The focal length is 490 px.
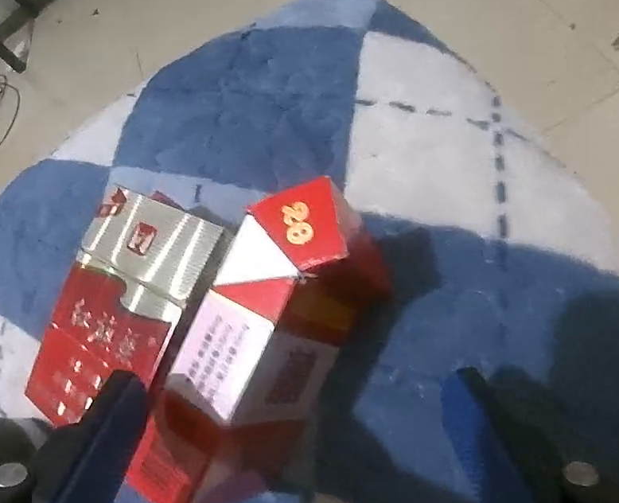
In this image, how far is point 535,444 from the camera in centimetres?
8.4

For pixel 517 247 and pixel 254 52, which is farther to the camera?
pixel 254 52

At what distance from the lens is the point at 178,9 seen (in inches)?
45.97

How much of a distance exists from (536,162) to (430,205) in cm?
5.1

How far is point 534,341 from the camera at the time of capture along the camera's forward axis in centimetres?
16.2

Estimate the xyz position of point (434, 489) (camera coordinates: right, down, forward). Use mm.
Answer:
(46, 87, 159)

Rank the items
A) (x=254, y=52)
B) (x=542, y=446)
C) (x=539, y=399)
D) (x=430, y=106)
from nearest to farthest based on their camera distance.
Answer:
(x=542, y=446)
(x=539, y=399)
(x=430, y=106)
(x=254, y=52)

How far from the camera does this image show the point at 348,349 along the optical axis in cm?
18.1

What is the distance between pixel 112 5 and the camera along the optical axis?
1.317 metres

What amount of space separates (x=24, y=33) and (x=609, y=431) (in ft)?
6.717

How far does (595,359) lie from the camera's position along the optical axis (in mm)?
153

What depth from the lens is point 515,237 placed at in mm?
177

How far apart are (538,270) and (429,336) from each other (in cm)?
4.9

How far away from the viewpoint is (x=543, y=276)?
0.554ft

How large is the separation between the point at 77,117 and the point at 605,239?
1.251 metres

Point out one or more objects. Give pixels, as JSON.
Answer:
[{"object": "red-and-white carton", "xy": [262, 339]}]

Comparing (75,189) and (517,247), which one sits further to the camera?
(75,189)

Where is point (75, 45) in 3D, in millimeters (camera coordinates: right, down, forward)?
(-725, -645, 1298)
